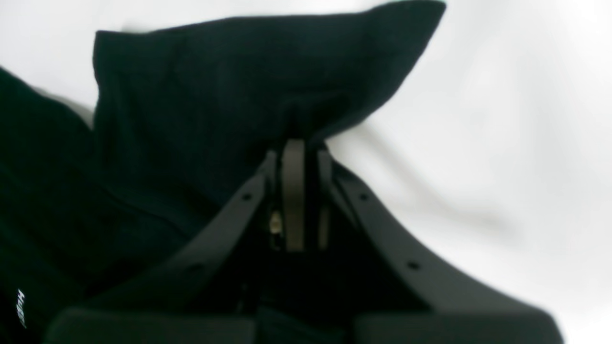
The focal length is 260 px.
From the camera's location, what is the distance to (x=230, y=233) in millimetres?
66

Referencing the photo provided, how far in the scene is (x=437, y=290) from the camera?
49mm

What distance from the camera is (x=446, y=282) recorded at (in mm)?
51

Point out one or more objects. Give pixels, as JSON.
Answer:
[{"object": "fabric", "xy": [214, 96]}]
